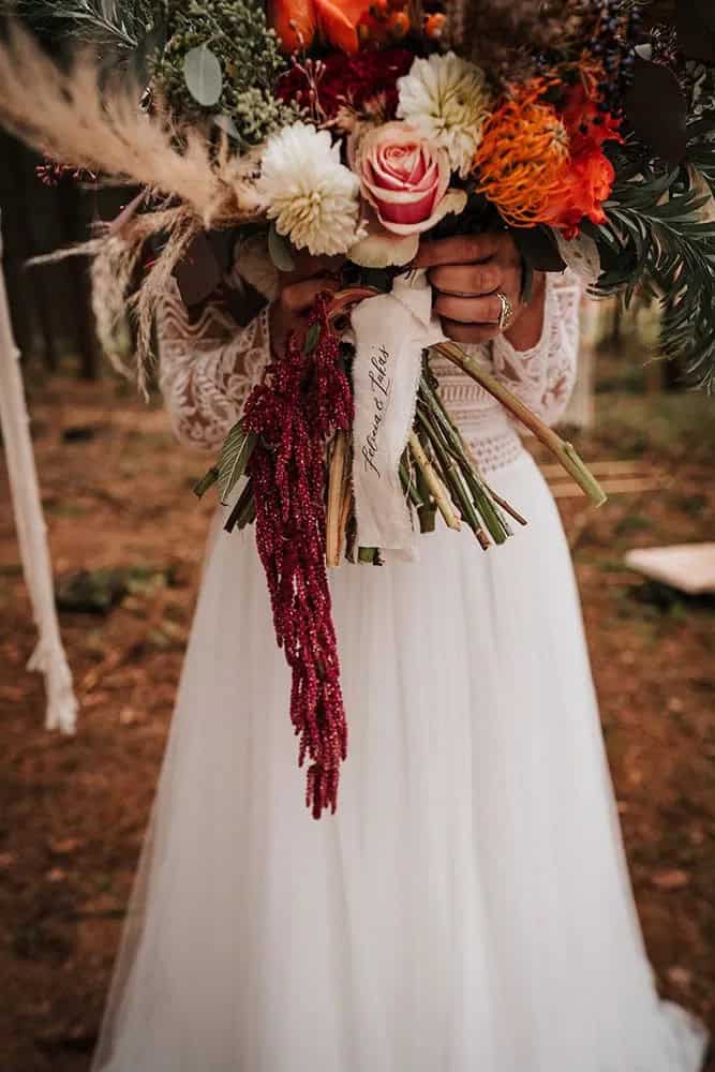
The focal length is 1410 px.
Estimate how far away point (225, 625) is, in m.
1.195
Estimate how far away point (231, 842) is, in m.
1.222
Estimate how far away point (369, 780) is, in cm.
113.0
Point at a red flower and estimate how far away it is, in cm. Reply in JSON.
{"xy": [584, 163], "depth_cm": 90.1}
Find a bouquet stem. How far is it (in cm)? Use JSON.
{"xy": [527, 421], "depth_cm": 101.3}
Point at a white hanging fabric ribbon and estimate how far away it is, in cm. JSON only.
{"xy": [387, 406], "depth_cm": 95.4}
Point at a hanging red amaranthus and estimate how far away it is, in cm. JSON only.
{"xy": [299, 539], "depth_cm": 92.8}
